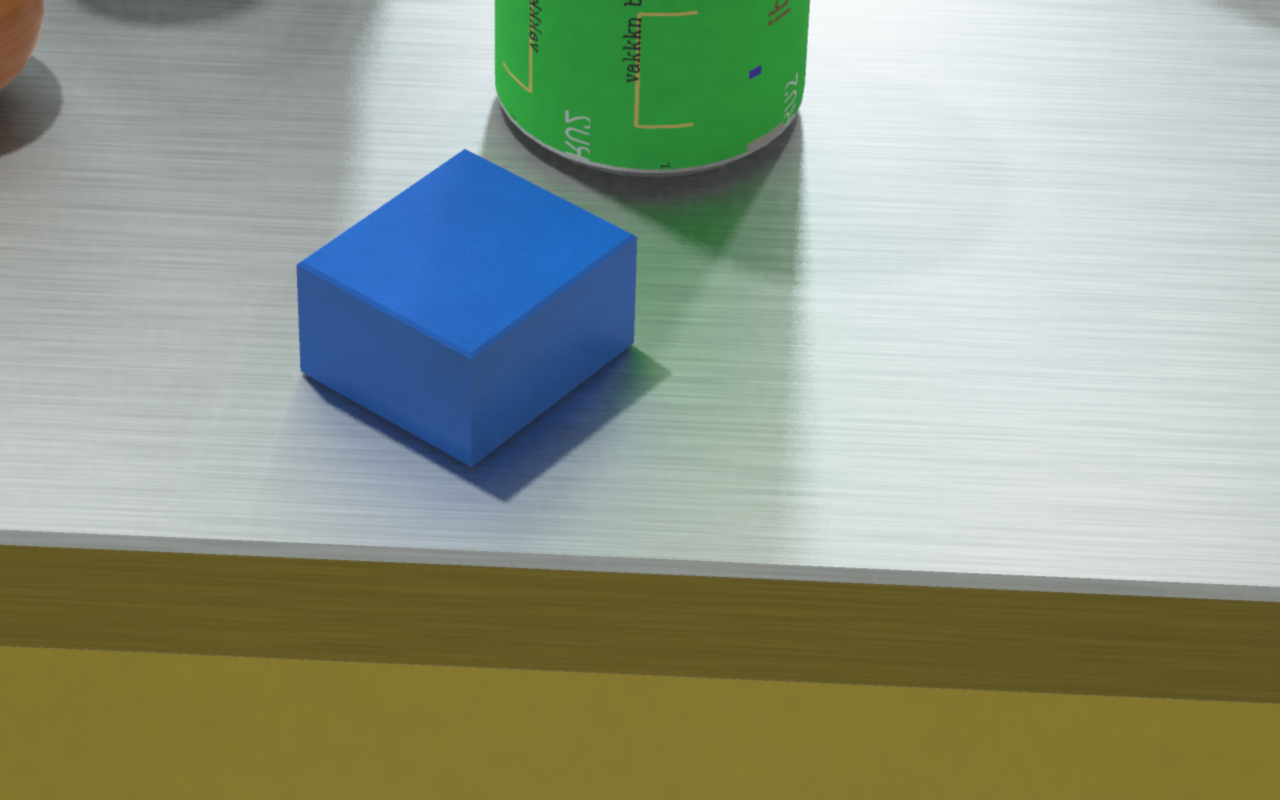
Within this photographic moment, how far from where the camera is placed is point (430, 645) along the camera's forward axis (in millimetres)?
761

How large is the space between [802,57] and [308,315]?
0.13m

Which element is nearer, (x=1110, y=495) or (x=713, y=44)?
(x=1110, y=495)

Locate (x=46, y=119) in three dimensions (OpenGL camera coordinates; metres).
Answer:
(-0.125, 0.059, -0.848)

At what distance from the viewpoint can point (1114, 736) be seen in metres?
1.90

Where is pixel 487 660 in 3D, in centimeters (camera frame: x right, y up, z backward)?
(-2.9, -4.9, -76.3)

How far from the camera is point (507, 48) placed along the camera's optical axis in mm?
835

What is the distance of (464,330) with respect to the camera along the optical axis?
0.75 meters

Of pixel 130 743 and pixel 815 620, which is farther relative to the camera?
pixel 130 743

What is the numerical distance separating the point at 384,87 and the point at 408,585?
14.9cm

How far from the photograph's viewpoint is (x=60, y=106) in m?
0.85

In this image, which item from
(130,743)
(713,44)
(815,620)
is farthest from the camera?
(130,743)

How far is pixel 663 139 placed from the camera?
2.712 feet

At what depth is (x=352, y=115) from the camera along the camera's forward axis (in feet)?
2.79

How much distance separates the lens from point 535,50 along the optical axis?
0.82 meters

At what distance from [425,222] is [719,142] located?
81mm
